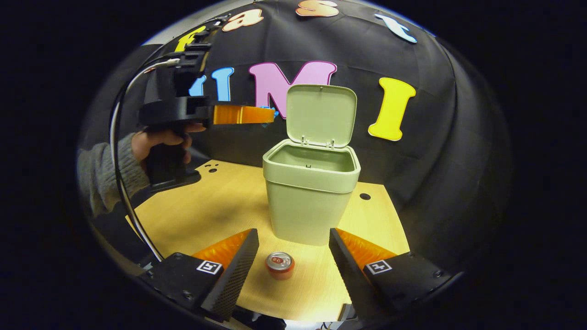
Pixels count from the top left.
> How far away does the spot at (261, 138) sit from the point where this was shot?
26.3 in
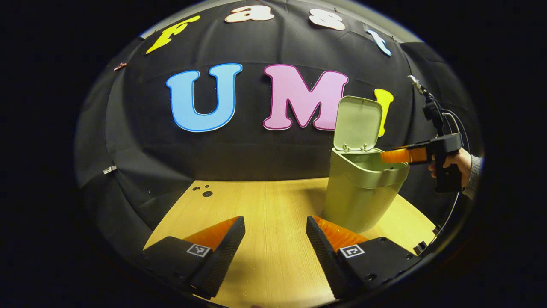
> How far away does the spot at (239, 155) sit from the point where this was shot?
23.3 in
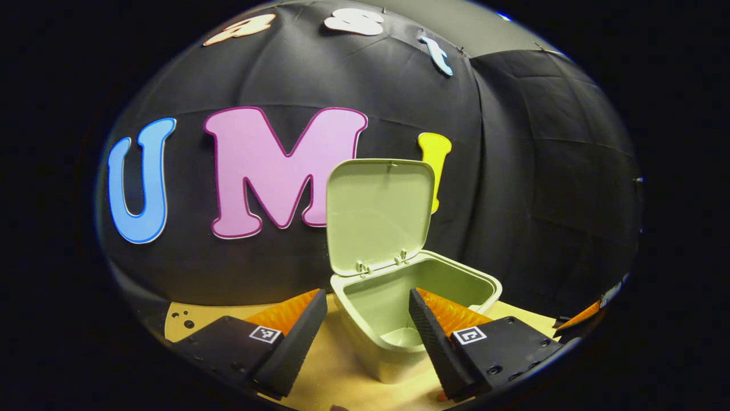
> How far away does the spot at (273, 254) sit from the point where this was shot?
14.7 in
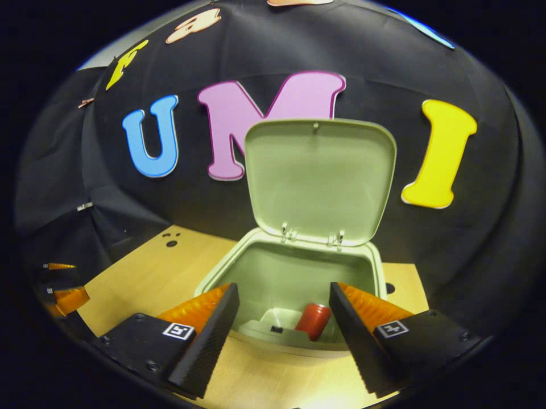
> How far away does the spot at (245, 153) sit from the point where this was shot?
9.1 in
